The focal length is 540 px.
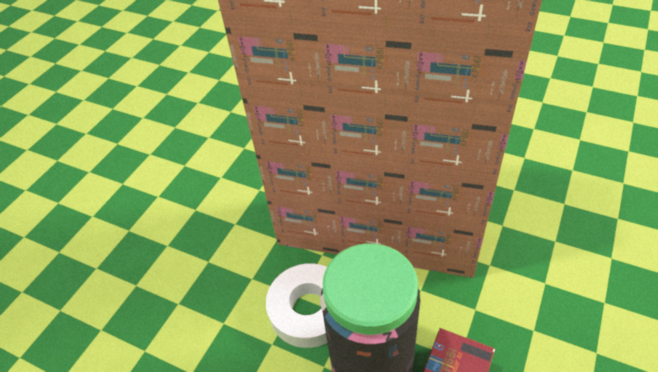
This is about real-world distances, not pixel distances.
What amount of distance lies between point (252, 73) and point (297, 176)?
0.339 ft

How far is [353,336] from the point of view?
33.6cm

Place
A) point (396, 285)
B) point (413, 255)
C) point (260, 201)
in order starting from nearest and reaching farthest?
1. point (396, 285)
2. point (413, 255)
3. point (260, 201)

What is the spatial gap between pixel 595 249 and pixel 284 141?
1.014 feet

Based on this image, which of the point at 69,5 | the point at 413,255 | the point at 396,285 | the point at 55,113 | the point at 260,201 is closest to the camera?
the point at 396,285

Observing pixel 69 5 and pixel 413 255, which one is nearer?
pixel 413 255

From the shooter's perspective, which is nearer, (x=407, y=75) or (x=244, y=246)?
(x=407, y=75)

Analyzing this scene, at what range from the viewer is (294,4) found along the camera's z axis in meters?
0.321

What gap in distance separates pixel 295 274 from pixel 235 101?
287mm

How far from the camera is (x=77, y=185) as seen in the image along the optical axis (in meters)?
0.601

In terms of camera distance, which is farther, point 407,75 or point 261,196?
point 261,196

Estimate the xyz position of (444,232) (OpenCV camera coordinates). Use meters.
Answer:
(0.096, 0.039, 0.449)

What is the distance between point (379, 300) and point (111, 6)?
74.3 centimetres

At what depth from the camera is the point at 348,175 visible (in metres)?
0.425

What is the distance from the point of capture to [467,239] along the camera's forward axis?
44.7 centimetres

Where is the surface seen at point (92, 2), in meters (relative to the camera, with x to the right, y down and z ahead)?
(-0.384, -0.298, 0.873)

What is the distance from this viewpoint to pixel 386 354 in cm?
34.9

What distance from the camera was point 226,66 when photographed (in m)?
0.731

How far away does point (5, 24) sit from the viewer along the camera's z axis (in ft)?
2.779

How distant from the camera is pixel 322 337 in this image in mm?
446

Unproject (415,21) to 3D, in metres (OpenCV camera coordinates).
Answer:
(0.050, -0.095, 0.309)

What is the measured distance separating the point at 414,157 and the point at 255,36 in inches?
5.56

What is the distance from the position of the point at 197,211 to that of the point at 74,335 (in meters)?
0.163
